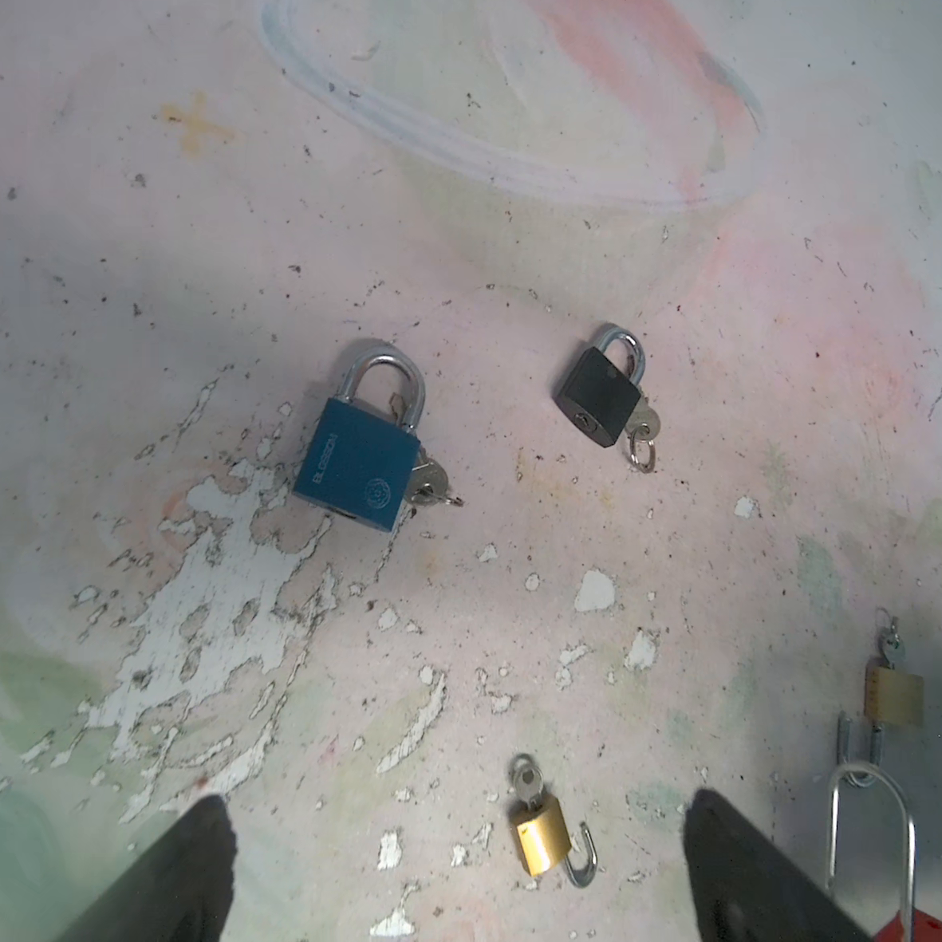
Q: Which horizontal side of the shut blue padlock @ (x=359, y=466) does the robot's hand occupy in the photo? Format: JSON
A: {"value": "right"}
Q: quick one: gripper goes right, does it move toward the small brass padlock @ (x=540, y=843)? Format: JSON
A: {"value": true}
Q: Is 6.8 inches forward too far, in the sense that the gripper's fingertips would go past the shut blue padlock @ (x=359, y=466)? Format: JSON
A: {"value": true}
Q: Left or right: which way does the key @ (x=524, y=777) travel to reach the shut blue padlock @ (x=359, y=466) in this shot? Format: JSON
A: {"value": "left"}
